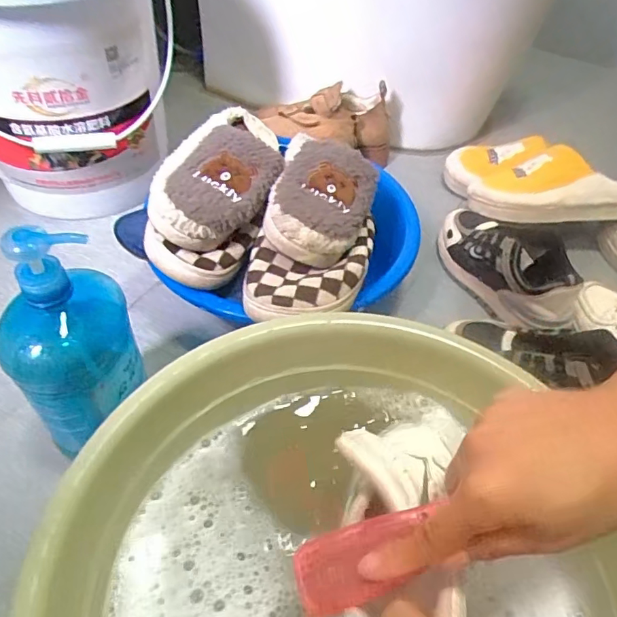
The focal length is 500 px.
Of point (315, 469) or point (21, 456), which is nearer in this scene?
point (315, 469)

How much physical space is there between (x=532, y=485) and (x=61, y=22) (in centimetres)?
63.7

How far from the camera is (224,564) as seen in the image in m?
0.38

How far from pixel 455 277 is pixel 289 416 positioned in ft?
1.17

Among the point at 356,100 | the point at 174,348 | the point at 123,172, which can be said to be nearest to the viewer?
the point at 174,348

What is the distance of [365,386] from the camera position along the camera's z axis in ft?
1.54

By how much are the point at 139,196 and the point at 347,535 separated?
0.62 meters

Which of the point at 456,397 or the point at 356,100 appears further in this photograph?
the point at 356,100

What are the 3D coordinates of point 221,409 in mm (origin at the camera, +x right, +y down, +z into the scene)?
(-77, 89, 440)

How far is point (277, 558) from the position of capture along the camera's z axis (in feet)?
1.27

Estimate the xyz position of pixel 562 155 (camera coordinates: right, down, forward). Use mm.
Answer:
(367, -221, 722)

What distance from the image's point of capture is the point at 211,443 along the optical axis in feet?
1.45

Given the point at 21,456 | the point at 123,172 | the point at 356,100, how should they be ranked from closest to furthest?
1. the point at 21,456
2. the point at 123,172
3. the point at 356,100

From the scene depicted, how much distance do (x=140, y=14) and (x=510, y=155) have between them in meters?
0.56

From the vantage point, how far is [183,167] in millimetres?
545

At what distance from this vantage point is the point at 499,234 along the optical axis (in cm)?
65.4

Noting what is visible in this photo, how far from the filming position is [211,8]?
937 millimetres

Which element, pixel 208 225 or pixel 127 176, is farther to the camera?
pixel 127 176

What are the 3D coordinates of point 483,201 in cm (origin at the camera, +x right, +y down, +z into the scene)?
(25.0, -15.3, 71.7)

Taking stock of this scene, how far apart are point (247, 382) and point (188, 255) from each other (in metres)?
0.16

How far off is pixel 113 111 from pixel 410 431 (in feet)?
1.81

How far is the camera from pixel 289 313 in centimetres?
47.4

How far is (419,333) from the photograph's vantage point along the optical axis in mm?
442
